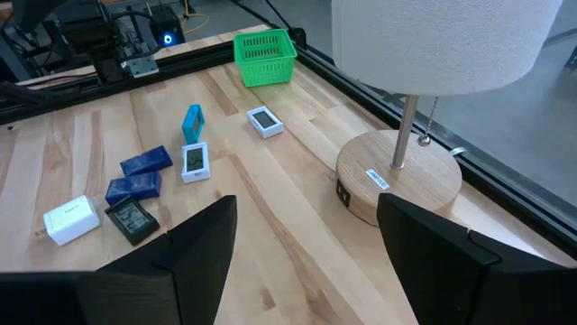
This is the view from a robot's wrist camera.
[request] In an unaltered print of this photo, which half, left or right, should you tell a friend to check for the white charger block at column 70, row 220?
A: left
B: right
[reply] A
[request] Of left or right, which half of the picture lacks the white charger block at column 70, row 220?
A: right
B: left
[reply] A
